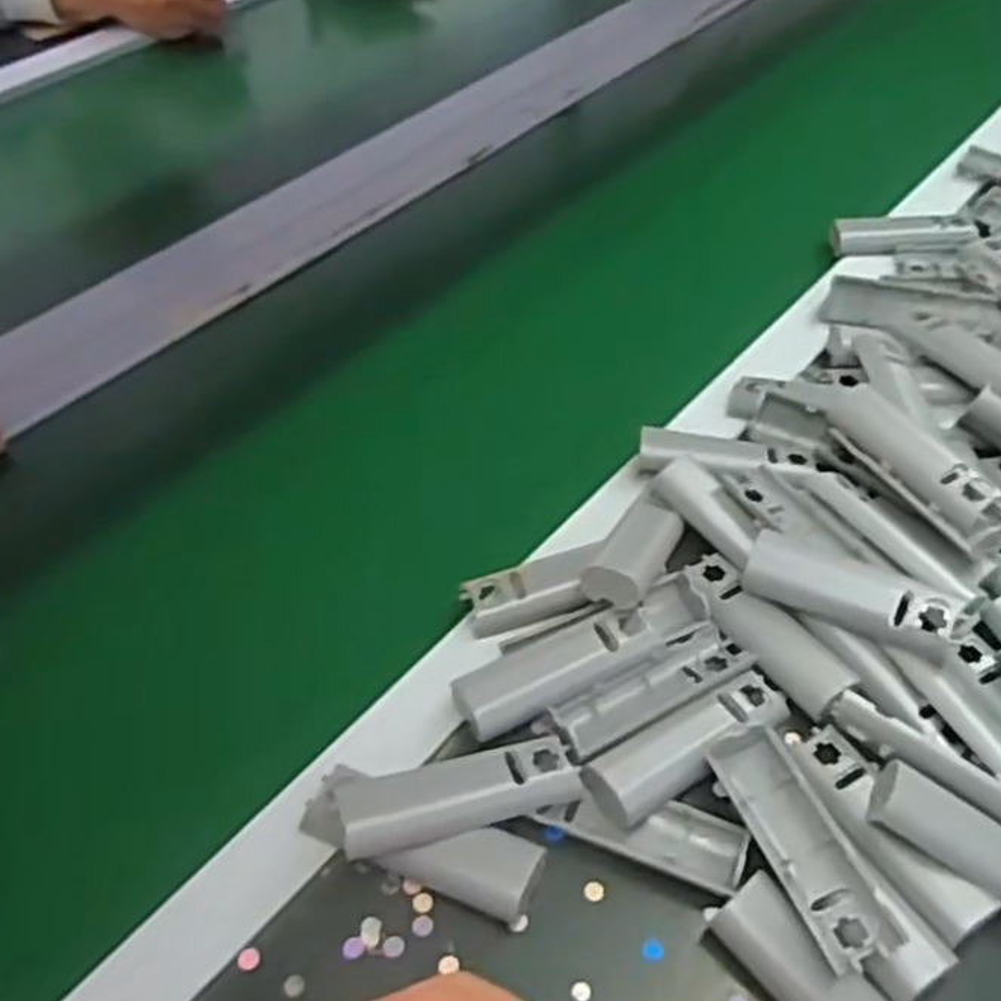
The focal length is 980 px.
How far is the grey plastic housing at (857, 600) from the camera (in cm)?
47.9
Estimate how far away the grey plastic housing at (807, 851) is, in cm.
41.3
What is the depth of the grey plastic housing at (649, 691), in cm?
46.7
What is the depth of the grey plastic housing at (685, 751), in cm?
45.0
